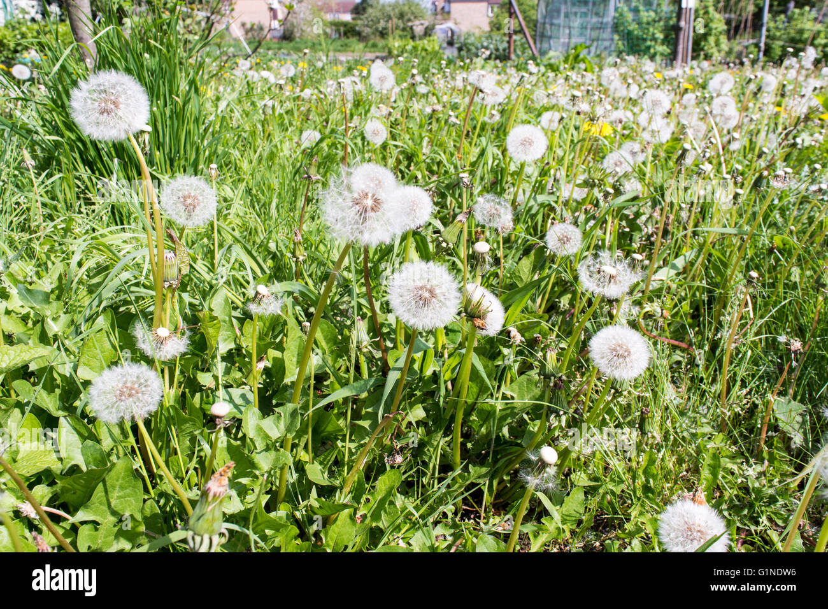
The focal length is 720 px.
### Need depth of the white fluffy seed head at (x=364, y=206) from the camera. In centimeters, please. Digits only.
36.2

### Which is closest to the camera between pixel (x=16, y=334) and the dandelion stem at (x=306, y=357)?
dandelion stem at (x=306, y=357)

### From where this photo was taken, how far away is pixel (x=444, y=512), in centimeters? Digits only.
46.7

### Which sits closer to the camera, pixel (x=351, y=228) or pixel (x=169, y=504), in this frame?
pixel (x=351, y=228)

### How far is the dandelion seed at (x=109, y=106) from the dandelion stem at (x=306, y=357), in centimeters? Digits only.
18.5

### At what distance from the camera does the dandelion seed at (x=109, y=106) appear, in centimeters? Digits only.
41.4

